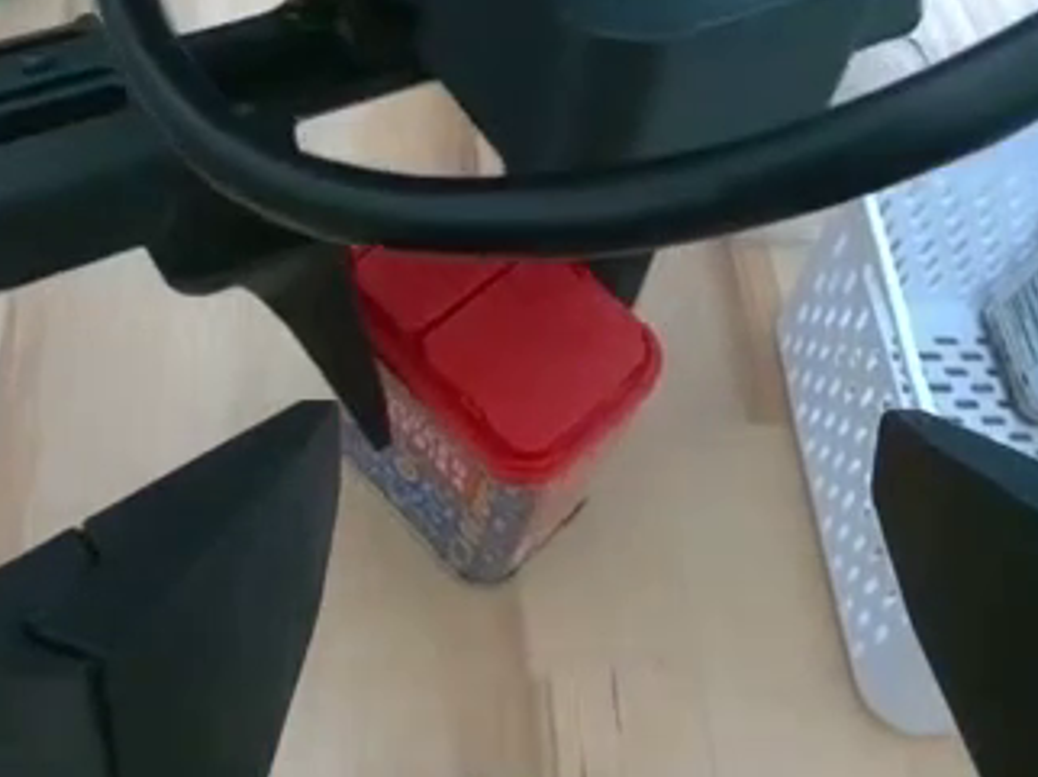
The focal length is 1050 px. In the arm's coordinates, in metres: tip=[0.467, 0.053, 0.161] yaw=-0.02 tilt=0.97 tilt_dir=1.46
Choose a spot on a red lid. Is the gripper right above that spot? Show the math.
Red lid: at (501, 385)
Spot straight below the gripper: (478, 745)
Gap right in the image ~ -0.005 m (as if seen from straight overhead; perspective puts the point's pixel right of the landing spot)
Gap up in the image ~ 0.052 m
Image right, in the arm's axes = (cos(yaw), sin(yaw)) = (cos(-0.02), sin(-0.02)) = (1.000, -0.020)
Image up, in the arm's axes = (-sin(yaw), cos(yaw)) = (0.020, 1.000)
Move = gap right * image right + gap up * image up = -0.005 * (1.000, -0.020) + 0.052 * (0.020, 1.000) = (-0.004, 0.052) m
New position = tip + move = (0.467, 0.053) + (-0.004, 0.052) = (0.463, 0.105) m
Distance to move = sqrt((-0.004)**2 + 0.052**2) = 0.052 m
Lined up (within 0.02 m)? 0.052 >= 0.02, so no
